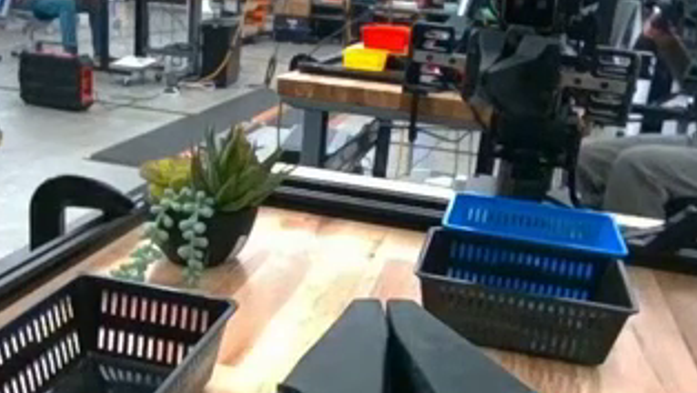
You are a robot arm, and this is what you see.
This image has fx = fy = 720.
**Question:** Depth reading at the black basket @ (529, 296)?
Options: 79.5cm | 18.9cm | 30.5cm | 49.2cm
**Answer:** 49.2cm

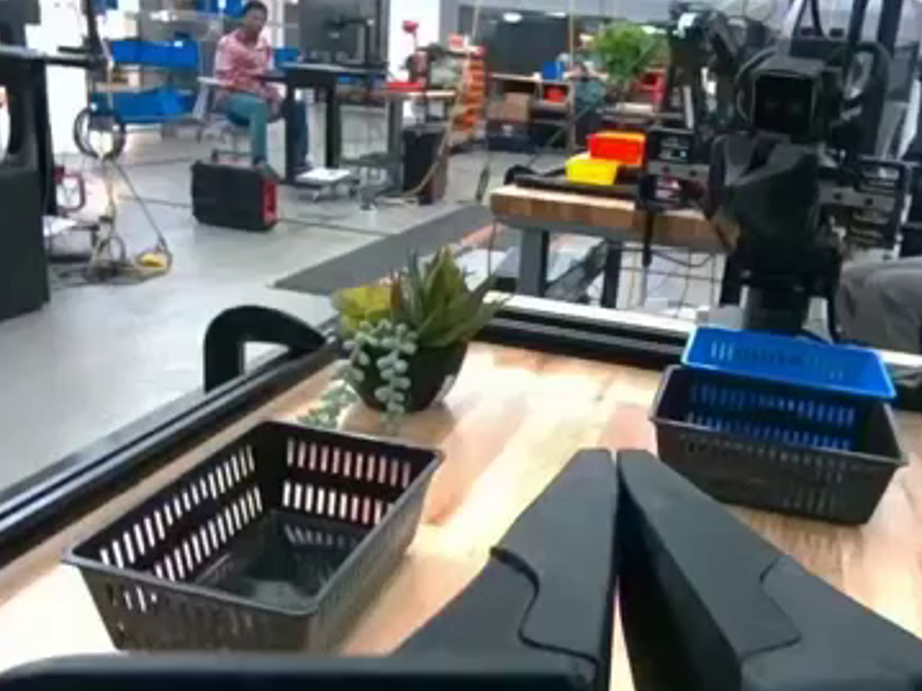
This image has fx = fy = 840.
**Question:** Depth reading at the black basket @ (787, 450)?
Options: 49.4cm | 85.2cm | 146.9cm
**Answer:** 49.4cm

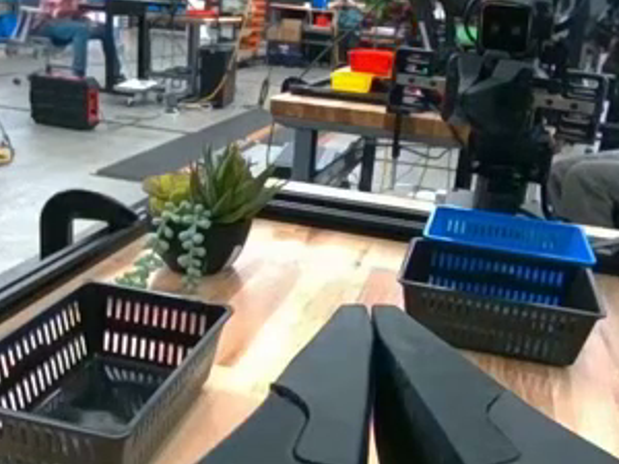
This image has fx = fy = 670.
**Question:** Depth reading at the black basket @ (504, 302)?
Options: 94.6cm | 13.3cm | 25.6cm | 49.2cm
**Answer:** 49.2cm

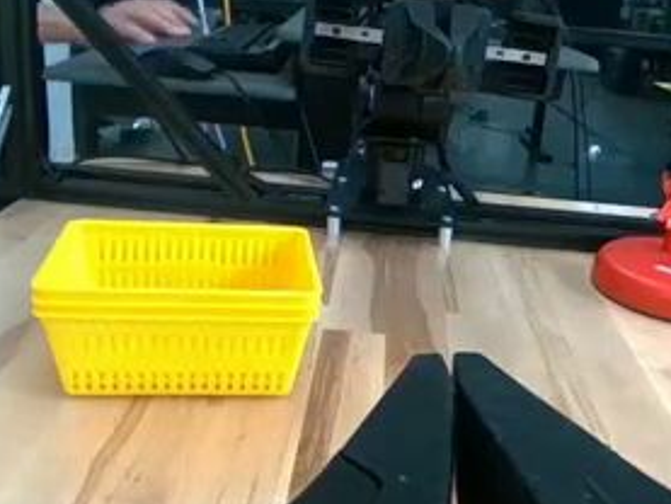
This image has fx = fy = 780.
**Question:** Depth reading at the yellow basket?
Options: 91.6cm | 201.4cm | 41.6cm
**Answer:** 41.6cm

